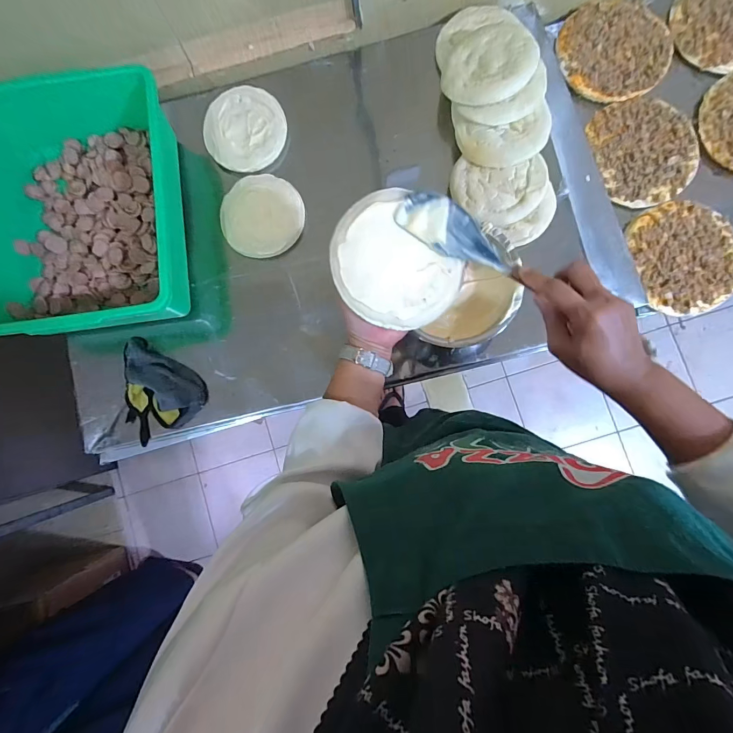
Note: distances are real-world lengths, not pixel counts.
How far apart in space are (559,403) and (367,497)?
1.30 m

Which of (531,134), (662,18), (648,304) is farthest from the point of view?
(662,18)

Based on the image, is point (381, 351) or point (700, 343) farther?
point (700, 343)

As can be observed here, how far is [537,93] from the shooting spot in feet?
1.97

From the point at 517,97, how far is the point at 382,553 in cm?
69.1

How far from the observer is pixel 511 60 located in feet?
1.92

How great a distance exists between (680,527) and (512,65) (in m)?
0.68

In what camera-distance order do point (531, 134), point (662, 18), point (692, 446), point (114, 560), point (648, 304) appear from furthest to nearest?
point (114, 560), point (662, 18), point (648, 304), point (531, 134), point (692, 446)

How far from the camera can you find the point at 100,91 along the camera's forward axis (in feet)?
2.58

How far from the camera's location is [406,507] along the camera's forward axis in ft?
0.78

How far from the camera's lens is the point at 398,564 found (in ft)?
0.66

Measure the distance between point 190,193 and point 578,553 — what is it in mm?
810

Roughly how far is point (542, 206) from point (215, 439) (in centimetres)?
135.0

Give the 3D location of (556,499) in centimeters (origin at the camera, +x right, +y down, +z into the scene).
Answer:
(11.0, 7.7, 21.7)

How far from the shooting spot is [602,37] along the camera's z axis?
0.72 metres

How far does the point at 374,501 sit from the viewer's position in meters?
0.25

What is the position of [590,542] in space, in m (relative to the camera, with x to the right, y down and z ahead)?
(0.109, 0.085, 0.182)

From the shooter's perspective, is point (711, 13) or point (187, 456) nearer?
point (711, 13)

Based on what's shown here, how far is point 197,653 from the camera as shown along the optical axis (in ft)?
0.55

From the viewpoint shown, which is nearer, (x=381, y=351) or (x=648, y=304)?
(x=381, y=351)

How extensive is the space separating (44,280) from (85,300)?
0.09m

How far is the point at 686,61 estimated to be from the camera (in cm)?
71.9

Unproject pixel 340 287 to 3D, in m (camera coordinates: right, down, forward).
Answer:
(-0.028, -0.086, 0.408)
